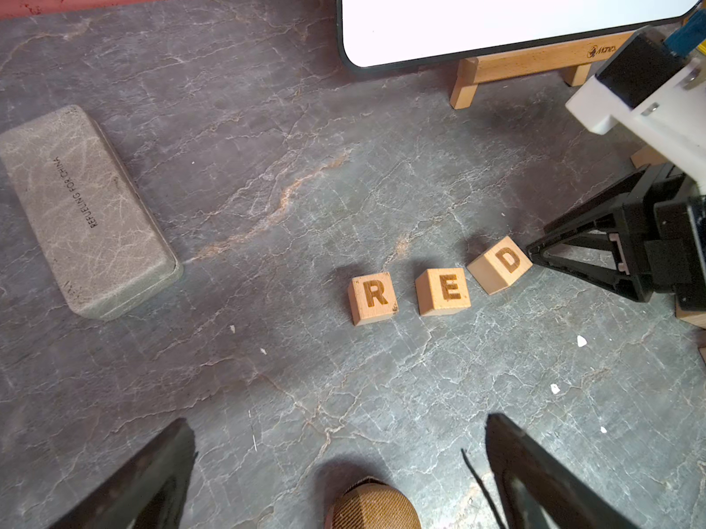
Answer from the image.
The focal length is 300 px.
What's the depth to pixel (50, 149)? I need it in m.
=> 0.215 m
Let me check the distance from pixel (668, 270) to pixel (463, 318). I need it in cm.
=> 12.3 cm
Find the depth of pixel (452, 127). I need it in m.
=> 0.320 m
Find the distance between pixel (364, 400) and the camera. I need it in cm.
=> 22.4 cm
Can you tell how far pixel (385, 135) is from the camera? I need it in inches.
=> 12.0 in
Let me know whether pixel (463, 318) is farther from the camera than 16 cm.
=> Yes
